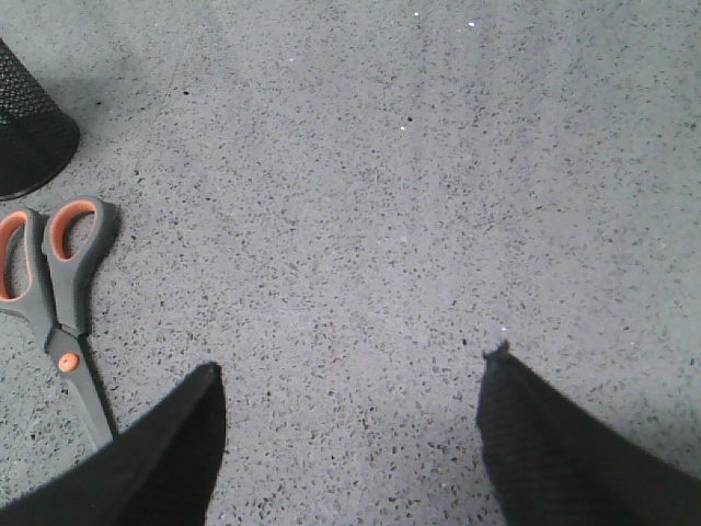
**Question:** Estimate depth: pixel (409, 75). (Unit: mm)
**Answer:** It's 364 mm away.

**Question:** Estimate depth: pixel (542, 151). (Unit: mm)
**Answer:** It's 307 mm away.

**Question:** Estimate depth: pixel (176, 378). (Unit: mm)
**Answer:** It's 272 mm away.

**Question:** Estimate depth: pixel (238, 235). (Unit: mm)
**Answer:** It's 315 mm away.

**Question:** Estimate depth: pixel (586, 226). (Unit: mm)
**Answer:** It's 276 mm away.

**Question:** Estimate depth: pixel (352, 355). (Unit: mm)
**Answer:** It's 261 mm away.

